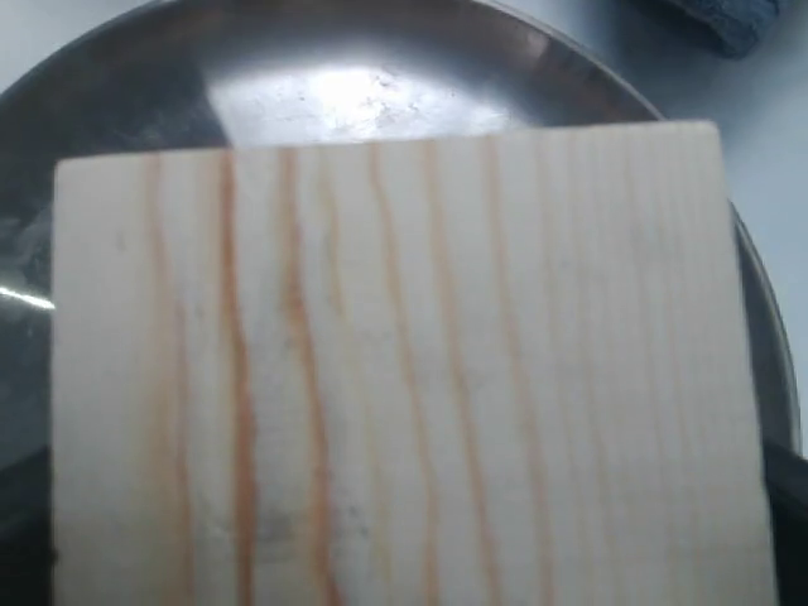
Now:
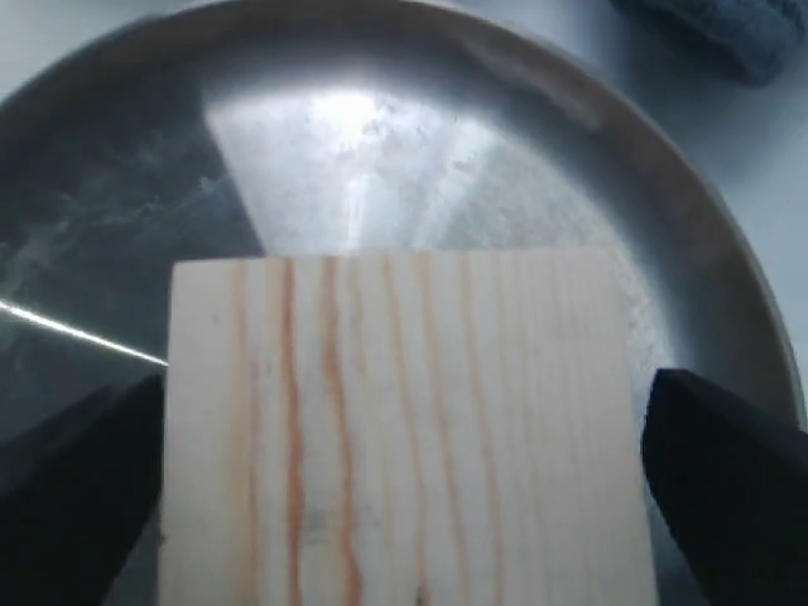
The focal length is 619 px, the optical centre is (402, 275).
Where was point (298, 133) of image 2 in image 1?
[296, 109]
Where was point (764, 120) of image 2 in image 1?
[747, 93]
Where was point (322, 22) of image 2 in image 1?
[318, 0]
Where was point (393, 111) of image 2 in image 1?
[388, 88]
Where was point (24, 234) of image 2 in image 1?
[33, 209]
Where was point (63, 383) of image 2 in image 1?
hidden
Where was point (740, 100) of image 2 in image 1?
[724, 74]
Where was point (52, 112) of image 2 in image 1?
[57, 91]
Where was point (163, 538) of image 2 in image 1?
on the gripper
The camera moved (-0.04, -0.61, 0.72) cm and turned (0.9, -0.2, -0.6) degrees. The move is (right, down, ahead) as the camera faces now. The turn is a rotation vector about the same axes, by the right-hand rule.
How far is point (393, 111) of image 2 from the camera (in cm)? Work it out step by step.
Same point in image 1: (388, 88)
Lens distortion: small
With the camera's turn undone = (388, 88) rotated by (-0.9, 0.2, 0.6) degrees = (392, 98)
Shift in y = 98 - 111 = -13 px
Pixels from centre = 98 - 275 = -177 px
Depth = (focal length * move down - pixels from centre * move ahead) / shift = (619 * (-0.61) - (-177) * 0.72) / (-13) = (-377.59 - (-127.44)) / (-13) = -250.15 / (-13) = 19.2 cm
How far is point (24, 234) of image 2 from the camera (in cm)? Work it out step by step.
Same point in image 1: (33, 209)
Lens distortion: small
With the camera's turn undone = (33, 209) rotated by (-0.9, 0.2, 0.6) degrees = (37, 215)
Shift in y = 215 - 234 = -19 px
Pixels from centre = 215 - 275 = -60 px
Depth = (focal length * move down - pixels from centre * move ahead) / shift = (619 * (-0.61) - (-60) * 0.72) / (-19) = (-377.59 - (-43.2)) / (-19) = -334.39 / (-19) = 17.6 cm
